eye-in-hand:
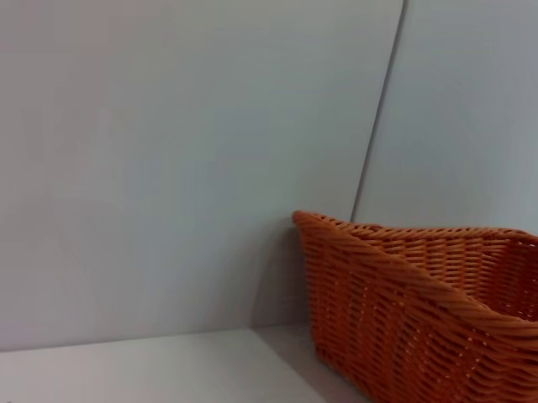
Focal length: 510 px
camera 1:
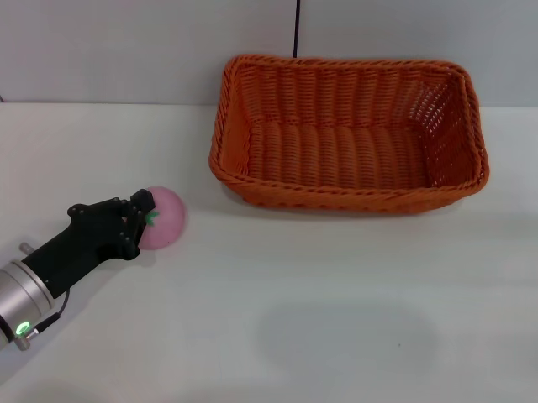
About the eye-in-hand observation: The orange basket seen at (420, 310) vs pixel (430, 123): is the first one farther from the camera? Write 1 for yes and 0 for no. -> 0
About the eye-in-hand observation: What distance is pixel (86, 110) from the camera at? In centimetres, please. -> 29.3
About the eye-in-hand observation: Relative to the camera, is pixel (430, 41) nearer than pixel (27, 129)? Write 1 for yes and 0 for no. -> 0
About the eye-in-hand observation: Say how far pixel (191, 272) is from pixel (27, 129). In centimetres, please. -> 14.0
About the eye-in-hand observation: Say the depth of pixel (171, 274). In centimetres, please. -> 35.0
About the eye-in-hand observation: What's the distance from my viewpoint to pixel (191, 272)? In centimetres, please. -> 35.7
